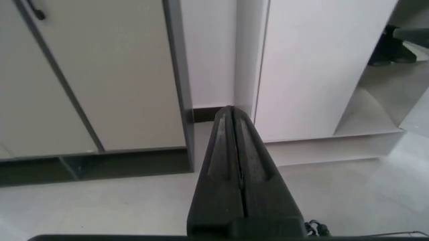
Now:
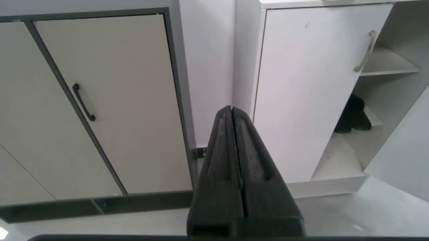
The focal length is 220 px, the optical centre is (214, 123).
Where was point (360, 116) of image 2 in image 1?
[399, 50]
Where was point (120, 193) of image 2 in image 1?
[95, 149]
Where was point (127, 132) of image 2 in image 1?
[95, 46]
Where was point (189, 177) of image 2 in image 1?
[182, 127]
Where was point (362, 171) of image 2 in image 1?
[397, 127]
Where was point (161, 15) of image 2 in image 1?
out of view
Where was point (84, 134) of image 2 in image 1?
[34, 47]
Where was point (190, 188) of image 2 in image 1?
[184, 144]
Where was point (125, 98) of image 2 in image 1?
out of view
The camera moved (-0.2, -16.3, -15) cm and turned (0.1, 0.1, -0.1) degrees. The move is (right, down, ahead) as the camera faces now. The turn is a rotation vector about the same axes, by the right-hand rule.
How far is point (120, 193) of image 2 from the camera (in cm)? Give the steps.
Same point in image 1: (95, 149)
Lens distortion: small
Without the rotation = (95, 149) rotated by (-0.1, -0.1, 0.1) degrees = (94, 149)
Disparity in y = 149 − 193 = -44 px
Pixels from centre = 149 − 123 = 26 px
Depth = (focal length × move down − pixels from centre × move ahead) / disparity = (220 × (-16.3) − 26 × (-15)) / (-44) = (-3586 − (-390)) / (-44) = -3196 / (-44) = 72.6 cm
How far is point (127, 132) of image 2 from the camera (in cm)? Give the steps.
Same point in image 1: (95, 46)
Lens distortion: small
Without the rotation = (95, 46) rotated by (-0.1, -0.1, 0.1) degrees = (95, 46)
Disparity in y = 46 − 132 = -86 px
Pixels from centre = 46 − 123 = -77 px
Depth = (focal length × move down − pixels from centre × move ahead) / disparity = (220 × (-16.3) − (-77) × (-15)) / (-86) = (-3586 − 1155) / (-86) = -4741 / (-86) = 55.1 cm
